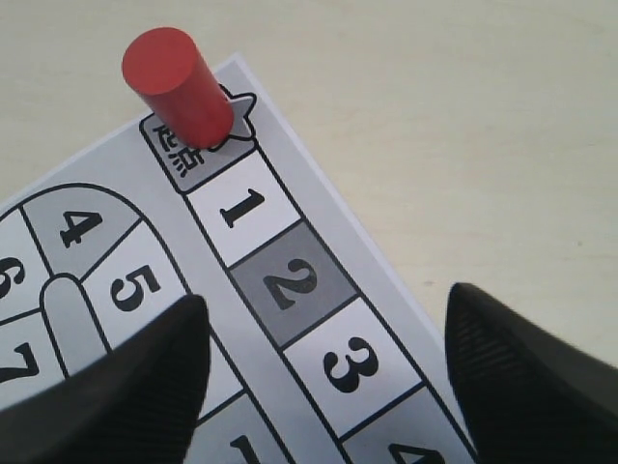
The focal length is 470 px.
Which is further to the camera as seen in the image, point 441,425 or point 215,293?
point 215,293

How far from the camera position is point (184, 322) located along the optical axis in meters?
0.100

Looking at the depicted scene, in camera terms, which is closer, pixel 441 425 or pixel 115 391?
pixel 115 391

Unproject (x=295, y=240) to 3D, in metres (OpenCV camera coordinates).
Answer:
(-0.006, 0.013, 0.233)

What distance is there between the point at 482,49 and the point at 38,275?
257 millimetres

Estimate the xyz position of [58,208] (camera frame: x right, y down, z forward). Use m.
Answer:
(-0.134, -0.002, 0.257)

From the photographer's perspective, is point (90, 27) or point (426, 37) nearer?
point (426, 37)

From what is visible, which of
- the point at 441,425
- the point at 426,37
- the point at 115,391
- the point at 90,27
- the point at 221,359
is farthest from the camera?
the point at 90,27

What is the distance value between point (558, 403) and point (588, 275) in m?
0.166

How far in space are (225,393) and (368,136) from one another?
141mm

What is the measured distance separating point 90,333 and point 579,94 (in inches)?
10.45

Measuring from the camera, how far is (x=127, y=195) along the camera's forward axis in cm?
25.3

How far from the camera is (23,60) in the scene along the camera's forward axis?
0.950 feet

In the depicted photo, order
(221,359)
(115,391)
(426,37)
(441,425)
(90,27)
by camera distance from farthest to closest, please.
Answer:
(90,27) > (426,37) > (221,359) > (441,425) > (115,391)

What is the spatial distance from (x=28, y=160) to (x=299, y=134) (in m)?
0.153

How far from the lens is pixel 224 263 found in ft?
0.770

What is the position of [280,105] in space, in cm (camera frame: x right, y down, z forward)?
(-1.5, -5.7, 25.6)

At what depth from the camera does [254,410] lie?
21.3 cm

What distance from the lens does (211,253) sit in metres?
0.237

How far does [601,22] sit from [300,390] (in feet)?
0.769

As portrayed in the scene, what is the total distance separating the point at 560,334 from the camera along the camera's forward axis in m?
0.204

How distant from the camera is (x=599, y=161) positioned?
0.733ft

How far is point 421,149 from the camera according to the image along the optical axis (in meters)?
0.237
